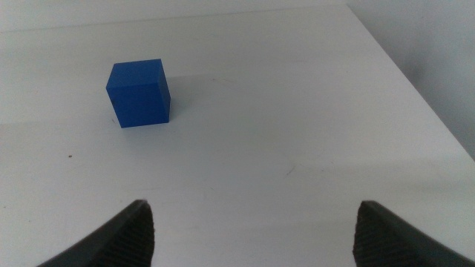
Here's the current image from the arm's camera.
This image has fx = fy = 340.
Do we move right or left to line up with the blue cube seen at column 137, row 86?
left

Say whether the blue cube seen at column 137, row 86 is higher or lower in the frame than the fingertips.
higher

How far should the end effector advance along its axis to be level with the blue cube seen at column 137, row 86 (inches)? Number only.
9.1

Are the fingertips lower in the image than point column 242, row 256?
no

